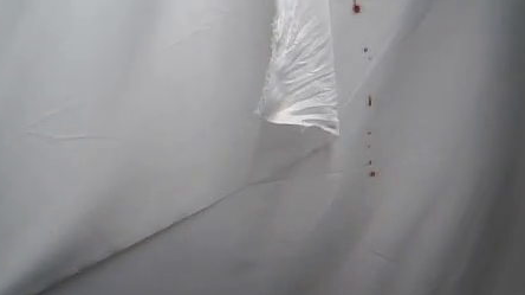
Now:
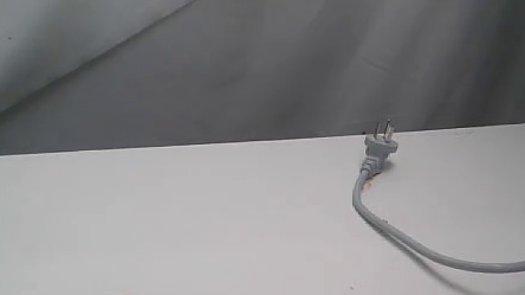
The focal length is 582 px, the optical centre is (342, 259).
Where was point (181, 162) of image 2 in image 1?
out of view
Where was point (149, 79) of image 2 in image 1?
[172, 266]
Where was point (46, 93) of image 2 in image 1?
[77, 278]
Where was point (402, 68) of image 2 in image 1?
[401, 256]
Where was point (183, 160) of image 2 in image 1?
out of view
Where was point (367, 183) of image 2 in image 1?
out of view
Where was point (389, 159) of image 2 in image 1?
out of view
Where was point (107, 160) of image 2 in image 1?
out of view
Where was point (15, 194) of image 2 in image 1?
out of view
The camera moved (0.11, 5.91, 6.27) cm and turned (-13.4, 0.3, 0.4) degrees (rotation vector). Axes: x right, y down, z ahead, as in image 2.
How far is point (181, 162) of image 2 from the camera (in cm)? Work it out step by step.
Same point in image 1: out of view, so can't triangulate
Estimated depth ≈ 63.3 cm
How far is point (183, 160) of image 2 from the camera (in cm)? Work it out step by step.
Same point in image 1: out of view, so can't triangulate
Estimated depth ≈ 63.8 cm
